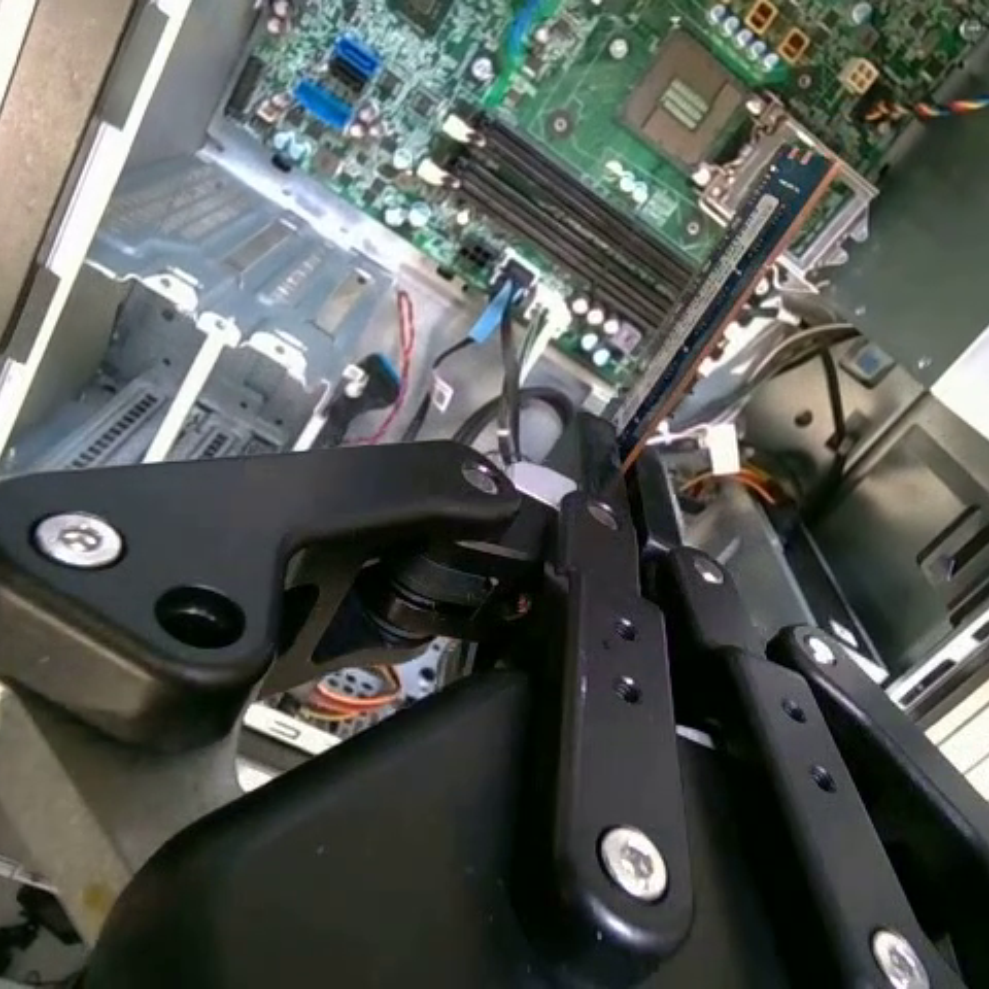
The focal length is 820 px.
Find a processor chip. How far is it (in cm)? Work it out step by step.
Location: (685, 104)
Endpoints: (647, 73), (727, 131)
Size in pixels = √((727 - 647)² + (131 - 73)²) = 99 px
Physical size ≈ 4.2 cm
Distance from the camera = focal length · physical size / size in pixels = 820 · 4.2 / 99 = 34.8 cm
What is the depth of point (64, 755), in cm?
6.4
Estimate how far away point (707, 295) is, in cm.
13.8
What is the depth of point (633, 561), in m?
0.113
